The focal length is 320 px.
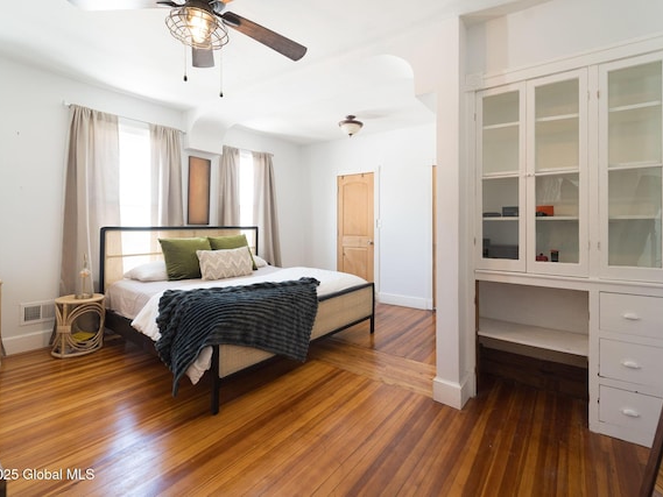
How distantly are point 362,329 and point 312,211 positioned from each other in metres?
2.82

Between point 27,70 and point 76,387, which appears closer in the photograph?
point 76,387

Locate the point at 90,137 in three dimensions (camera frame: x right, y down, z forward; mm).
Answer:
(-2441, -1124, 3418)

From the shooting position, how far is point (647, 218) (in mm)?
1699

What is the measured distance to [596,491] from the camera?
139 centimetres

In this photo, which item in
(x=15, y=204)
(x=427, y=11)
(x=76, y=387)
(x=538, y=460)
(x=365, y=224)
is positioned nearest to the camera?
(x=538, y=460)

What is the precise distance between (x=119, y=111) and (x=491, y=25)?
12.2ft

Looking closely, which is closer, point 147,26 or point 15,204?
point 147,26

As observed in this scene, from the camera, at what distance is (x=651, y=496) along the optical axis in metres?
1.15

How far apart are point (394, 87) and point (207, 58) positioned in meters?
1.81

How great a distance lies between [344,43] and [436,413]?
109 inches

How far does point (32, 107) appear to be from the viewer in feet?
10.3

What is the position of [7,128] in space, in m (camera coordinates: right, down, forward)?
(-2.86, -1.06, 3.02)

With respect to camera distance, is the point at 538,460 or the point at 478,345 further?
the point at 478,345

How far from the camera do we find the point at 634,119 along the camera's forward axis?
175 centimetres

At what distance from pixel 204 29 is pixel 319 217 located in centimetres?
402

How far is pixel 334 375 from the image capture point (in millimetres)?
2597

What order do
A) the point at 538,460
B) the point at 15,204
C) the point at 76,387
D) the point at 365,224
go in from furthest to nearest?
1. the point at 365,224
2. the point at 15,204
3. the point at 76,387
4. the point at 538,460

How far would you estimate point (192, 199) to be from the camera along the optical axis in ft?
14.1

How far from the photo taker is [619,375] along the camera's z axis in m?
1.72

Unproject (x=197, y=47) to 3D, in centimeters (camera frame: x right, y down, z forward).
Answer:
(-82, -124, 203)

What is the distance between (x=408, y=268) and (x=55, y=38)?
4339 millimetres

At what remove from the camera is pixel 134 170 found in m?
3.80
